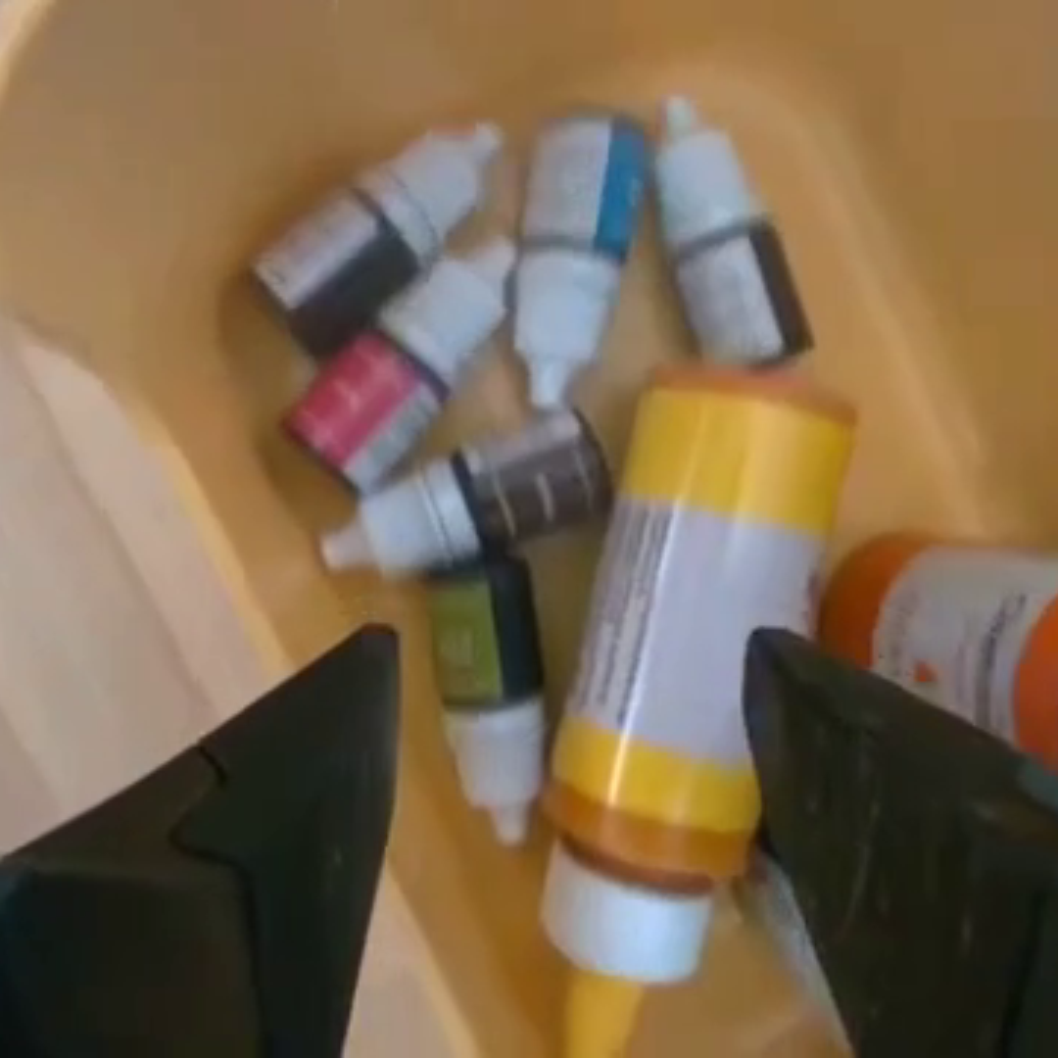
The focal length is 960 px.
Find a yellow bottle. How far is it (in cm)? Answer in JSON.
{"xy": [745, 430], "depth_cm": 14.0}
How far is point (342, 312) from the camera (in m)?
0.154
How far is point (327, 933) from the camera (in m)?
0.079
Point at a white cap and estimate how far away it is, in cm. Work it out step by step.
Location: (627, 930)
Edges: (545, 897), (701, 950)
Span in the image = √((701 - 545)² + (950 - 897)²) = 165 px
Actual span ≈ 2.5 cm
Depth = focal length × actual span / span in the image = 960 × 2.5 / 165 = 14.5 cm
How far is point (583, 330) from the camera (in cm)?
15.8
